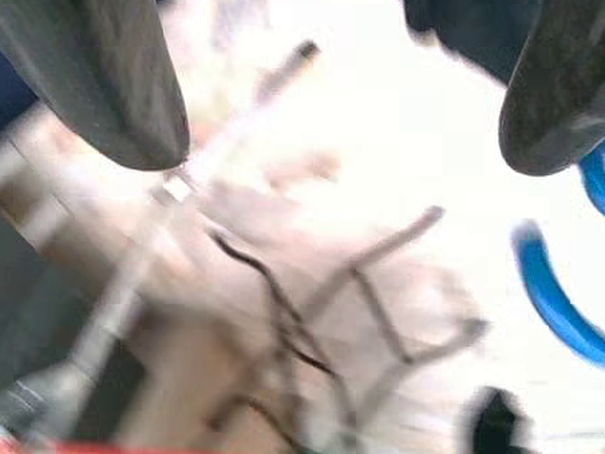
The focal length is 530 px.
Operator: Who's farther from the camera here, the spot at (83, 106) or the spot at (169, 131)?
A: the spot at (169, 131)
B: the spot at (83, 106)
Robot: A
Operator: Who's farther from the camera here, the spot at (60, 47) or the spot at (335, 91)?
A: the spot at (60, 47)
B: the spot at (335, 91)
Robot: B
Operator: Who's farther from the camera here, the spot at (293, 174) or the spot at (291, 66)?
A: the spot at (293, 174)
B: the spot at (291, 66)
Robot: A
